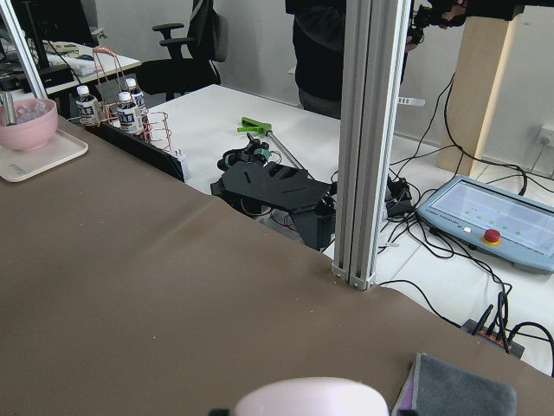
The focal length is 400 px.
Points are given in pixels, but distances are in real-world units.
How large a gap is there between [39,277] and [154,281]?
0.215m

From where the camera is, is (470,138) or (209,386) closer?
(209,386)

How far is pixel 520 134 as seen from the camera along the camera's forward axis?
2.166 metres

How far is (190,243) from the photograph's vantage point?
0.767 m

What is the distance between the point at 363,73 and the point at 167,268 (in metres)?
0.473

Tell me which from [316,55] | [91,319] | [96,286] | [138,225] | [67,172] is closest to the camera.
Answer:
[91,319]

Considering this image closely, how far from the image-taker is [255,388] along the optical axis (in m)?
0.527

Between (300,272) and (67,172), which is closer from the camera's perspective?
(300,272)

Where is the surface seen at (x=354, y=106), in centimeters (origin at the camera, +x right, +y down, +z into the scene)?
(9.4, -12.4, 49.5)

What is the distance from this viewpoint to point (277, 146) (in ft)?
4.112

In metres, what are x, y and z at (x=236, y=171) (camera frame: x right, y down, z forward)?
(-0.097, -0.083, 0.935)

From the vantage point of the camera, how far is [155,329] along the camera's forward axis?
0.612 metres

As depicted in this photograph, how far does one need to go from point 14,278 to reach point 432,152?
1088 millimetres

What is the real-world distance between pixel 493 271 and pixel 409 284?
0.177 meters

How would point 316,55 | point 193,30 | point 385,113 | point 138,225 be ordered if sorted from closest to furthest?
point 385,113, point 138,225, point 316,55, point 193,30

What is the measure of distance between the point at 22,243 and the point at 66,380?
36.7cm

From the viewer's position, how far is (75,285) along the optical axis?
2.283 feet

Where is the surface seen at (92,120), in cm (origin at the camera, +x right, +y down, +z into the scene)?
(-56.7, -26.2, 122.1)

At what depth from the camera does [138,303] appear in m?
0.655

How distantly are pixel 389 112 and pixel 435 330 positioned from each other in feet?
1.066

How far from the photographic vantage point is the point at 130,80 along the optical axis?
1222mm

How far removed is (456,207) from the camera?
0.935m

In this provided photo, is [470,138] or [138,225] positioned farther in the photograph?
[470,138]
